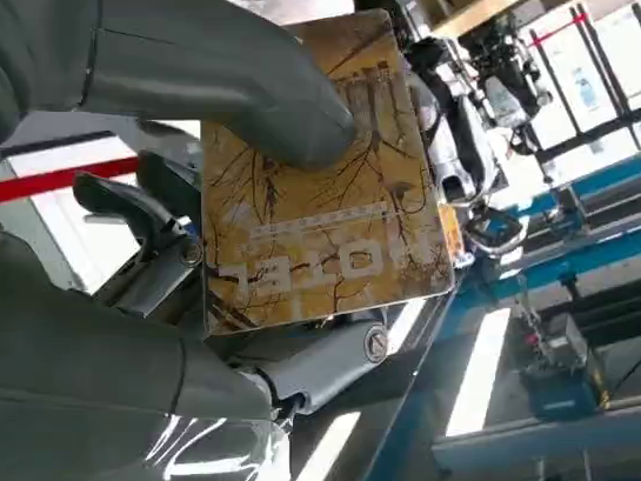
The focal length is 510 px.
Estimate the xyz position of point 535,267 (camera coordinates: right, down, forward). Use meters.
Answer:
(1.943, 0.243, 4.501)

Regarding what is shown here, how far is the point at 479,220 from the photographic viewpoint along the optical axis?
82.87 inches

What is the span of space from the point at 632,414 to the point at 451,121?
55.91 inches

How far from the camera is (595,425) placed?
83.65 inches

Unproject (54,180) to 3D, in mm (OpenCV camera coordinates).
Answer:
(-591, -135, 1156)

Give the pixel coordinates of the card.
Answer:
(322, 178)

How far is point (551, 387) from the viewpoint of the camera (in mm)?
2026

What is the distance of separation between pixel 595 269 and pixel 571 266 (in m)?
0.202

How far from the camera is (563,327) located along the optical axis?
207.8 centimetres

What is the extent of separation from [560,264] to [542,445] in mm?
2472

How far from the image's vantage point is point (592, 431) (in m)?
2.141

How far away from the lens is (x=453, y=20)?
2.322 m

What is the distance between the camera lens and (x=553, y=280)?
4437 millimetres

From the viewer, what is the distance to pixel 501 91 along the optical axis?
399.8cm
